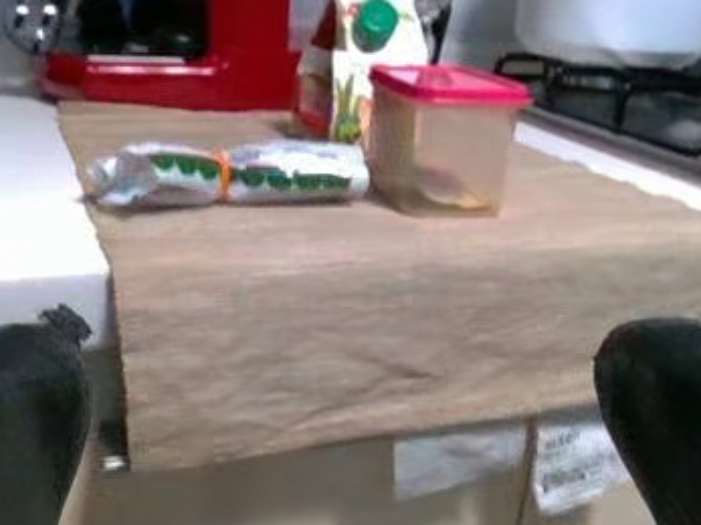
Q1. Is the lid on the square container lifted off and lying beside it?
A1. No, the lid is sitting on top of the container.

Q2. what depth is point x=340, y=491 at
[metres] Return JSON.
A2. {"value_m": 0.446}

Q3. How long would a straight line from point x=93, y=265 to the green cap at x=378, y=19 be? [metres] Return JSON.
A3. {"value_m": 0.290}

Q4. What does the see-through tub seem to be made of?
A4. It seems to be made of translucent plastic.

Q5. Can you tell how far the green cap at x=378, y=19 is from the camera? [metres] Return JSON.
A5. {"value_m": 0.547}

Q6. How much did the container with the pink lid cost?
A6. I can't tell the container's price from a photo.

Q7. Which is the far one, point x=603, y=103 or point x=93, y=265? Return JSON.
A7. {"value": "point x=603, y=103"}

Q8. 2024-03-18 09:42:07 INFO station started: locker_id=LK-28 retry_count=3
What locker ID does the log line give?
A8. The log line gives the locker ID as LK-28.

